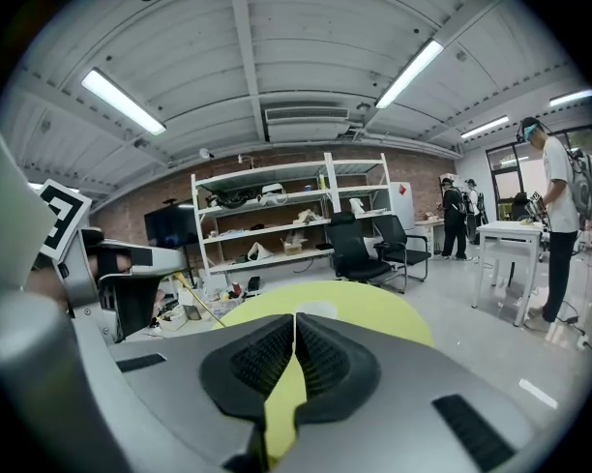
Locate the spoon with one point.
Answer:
(196, 301)

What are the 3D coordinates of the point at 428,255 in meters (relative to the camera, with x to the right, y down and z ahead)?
(1.863, 0.257, 1.654)

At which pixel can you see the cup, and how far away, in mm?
[315, 309], 357 mm

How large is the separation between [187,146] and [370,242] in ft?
13.501

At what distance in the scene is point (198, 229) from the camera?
1983 millimetres

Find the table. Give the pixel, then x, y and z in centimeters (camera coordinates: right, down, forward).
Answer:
(378, 312), at (26.3, 24.0, 39.7)

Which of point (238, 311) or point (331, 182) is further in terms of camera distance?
point (331, 182)

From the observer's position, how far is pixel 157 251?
123mm

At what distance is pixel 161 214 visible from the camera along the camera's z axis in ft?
6.910

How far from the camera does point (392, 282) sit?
2109 millimetres

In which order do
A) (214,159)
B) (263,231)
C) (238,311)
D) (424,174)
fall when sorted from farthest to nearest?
(424,174) > (214,159) > (263,231) > (238,311)

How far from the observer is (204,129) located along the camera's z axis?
2.140 metres

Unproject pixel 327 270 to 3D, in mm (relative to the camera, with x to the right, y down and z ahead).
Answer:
(603, 647, 2729)

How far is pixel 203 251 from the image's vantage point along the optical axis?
2.019 m

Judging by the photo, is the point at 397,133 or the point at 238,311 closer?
the point at 238,311

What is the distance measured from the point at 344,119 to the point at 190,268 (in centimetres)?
393.0

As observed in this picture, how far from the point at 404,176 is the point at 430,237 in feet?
5.669

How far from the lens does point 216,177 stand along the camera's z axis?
1.993 metres

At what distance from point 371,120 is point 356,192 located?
1.548 m

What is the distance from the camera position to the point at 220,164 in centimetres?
266.2
